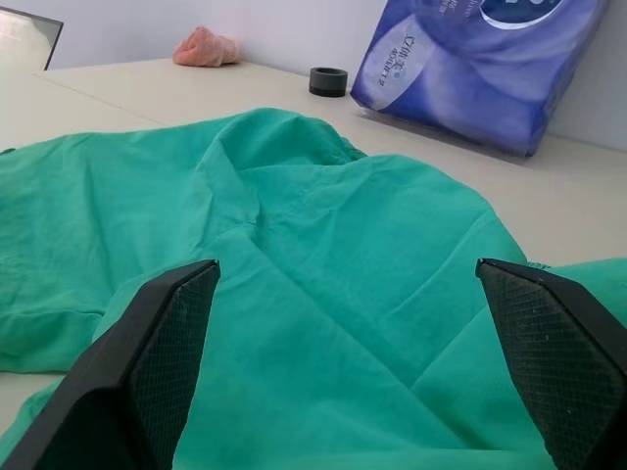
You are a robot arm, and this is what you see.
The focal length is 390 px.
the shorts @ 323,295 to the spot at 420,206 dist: 8.8 cm.
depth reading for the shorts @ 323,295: 20.0 cm.
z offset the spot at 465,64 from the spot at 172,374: 37.4 cm.
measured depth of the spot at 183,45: 75.1 cm.
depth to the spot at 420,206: 24.0 cm.
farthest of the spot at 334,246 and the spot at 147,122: The spot at 147,122.
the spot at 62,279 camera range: 19.5 cm.
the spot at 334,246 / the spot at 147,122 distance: 31.4 cm.
